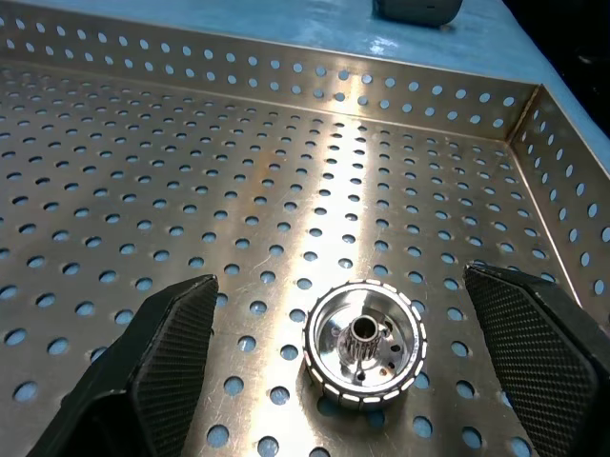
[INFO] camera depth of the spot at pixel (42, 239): 15.9 cm.
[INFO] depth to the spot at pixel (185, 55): 24.4 cm.
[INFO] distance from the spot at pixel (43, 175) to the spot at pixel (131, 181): 4.4 cm.
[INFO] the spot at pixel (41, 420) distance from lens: 11.0 cm.
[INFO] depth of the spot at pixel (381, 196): 20.4 cm.
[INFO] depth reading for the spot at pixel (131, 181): 19.2 cm.
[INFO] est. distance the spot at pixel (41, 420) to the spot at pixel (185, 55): 21.9 cm.
